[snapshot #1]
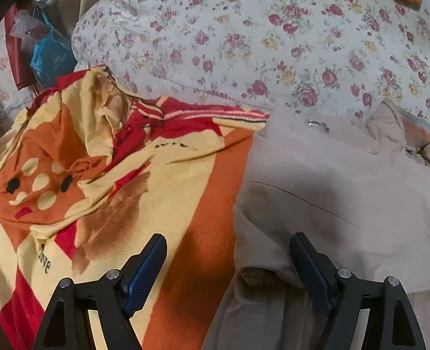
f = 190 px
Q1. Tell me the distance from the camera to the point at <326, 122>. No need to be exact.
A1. The depth of the point at <326, 122> is 202 mm.

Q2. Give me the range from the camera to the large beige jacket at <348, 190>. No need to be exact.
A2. The photo places the large beige jacket at <348, 190> at a depth of 137 mm.

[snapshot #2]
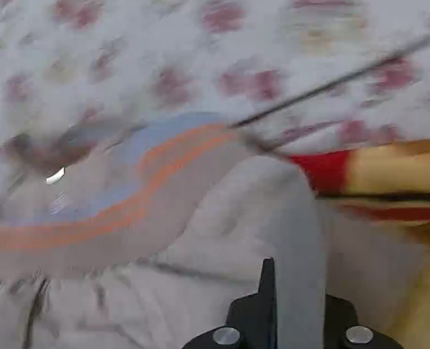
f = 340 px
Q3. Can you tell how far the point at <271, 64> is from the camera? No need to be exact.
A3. From the viewpoint of this photo, the point at <271, 64> is 214 mm away.

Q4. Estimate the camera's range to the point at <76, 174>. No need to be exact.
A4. The point at <76, 174> sits 224 mm from the camera.

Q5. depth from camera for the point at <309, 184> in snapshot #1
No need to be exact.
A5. The point at <309, 184> in snapshot #1 sits 136 mm from the camera.

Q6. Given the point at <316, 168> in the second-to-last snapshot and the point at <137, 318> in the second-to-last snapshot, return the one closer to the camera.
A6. Looking at the point at <316, 168> in the second-to-last snapshot and the point at <137, 318> in the second-to-last snapshot, what sits nearer the lens is the point at <137, 318> in the second-to-last snapshot.

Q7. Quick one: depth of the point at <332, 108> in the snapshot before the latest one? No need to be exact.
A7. The distance from the camera to the point at <332, 108> in the snapshot before the latest one comes out to 234 mm.

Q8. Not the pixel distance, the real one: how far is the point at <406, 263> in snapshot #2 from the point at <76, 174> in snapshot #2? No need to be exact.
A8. The 3D distance between the point at <406, 263> in snapshot #2 and the point at <76, 174> in snapshot #2 comes to 212 mm.

